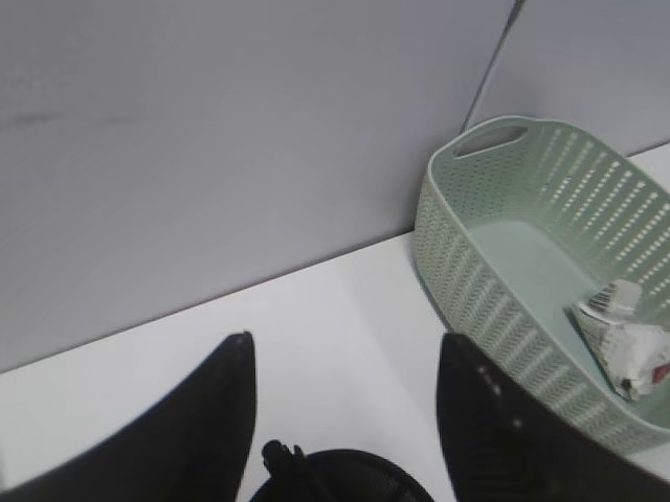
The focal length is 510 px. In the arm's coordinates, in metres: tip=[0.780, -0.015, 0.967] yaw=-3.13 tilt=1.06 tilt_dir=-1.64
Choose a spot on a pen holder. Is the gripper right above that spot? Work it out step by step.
Pen holder: at (345, 482)
Where the gripper would land: (306, 479)
Offset right in the picture ≈ 0.016 m
Offset up in the picture ≈ 0.002 m
Picture right, in the arm's axes = (cos(yaw), sin(yaw)) = (cos(-3.13), sin(-3.13)) = (-1.000, -0.012)
Picture up, in the arm's axes = (-sin(yaw), cos(yaw)) = (0.012, -1.000)
Move = offset right · picture right + offset up · picture up = 0.016 · (-1.000, -0.012) + 0.002 · (0.012, -1.000) = (-0.016, -0.002) m
New position = tip + move = (0.780, -0.015) + (-0.016, -0.002) = (0.764, -0.017) m
Distance to move = √((-0.016)² + (-0.002)²) = 0.016 m
Lined up (within 0.02 m)? 0.016 < 0.02, so yes
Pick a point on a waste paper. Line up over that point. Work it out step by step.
Waste paper: at (623, 335)
Where the gripper would land: (306, 479)
Offset right in the picture ≈ 0.205 m
Offset up in the picture ≈ 0.111 m
Picture right, in the arm's axes = (cos(yaw), sin(yaw)) = (cos(-3.13), sin(-3.13)) = (-1.000, -0.012)
Picture up, in the arm's axes = (-sin(yaw), cos(yaw)) = (0.012, -1.000)
Move = offset right · picture right + offset up · picture up = 0.205 · (-1.000, -0.012) + 0.111 · (0.012, -1.000) = (-0.204, -0.113) m
New position = tip + move = (0.780, -0.015) + (-0.204, -0.113) = (0.576, -0.128) m
Distance to move = √((-0.204)² + (-0.113)²) = 0.233 m
Lined up before moving (within 0.02 m)? 0.233 ≥ 0.02, so no
